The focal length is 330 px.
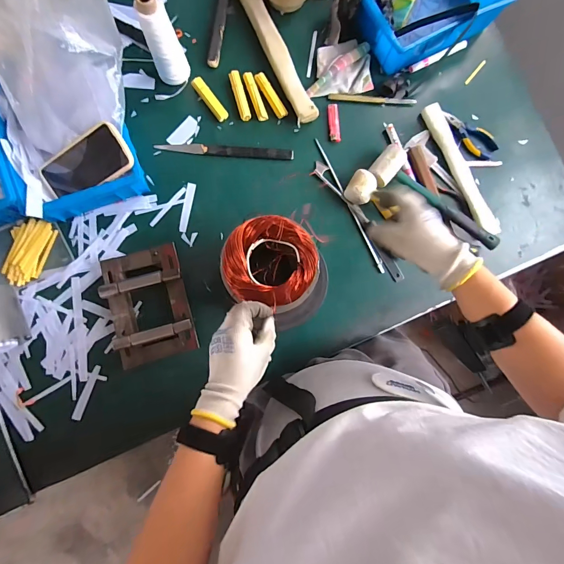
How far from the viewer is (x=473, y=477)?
207 mm

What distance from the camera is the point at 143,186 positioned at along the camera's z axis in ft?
2.132

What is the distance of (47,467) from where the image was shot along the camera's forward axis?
0.616 meters

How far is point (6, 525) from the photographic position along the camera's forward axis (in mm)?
1328

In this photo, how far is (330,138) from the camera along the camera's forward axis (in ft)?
2.215

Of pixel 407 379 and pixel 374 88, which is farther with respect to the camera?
pixel 374 88

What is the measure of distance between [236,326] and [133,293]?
322 millimetres

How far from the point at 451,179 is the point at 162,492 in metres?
0.723

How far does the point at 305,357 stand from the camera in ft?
2.044

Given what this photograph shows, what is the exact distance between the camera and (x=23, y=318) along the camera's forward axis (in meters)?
0.597

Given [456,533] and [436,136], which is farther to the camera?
[436,136]

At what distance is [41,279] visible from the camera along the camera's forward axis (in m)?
0.629

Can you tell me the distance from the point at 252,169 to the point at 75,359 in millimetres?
488

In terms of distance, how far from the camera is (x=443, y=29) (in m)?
0.648

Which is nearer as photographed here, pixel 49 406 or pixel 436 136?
pixel 49 406

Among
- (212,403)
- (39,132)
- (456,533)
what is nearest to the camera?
(456,533)

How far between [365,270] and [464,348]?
28.8 centimetres

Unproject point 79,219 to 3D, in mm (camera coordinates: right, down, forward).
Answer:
(-384, -121, 640)

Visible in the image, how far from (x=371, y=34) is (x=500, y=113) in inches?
12.90

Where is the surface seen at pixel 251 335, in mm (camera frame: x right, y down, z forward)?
(-38, 67, 424)

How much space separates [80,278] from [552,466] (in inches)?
27.64

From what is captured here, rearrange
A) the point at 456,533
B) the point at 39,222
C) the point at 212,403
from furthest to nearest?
the point at 39,222, the point at 212,403, the point at 456,533

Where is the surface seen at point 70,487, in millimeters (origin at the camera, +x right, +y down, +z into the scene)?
(-840, 814, 1388)
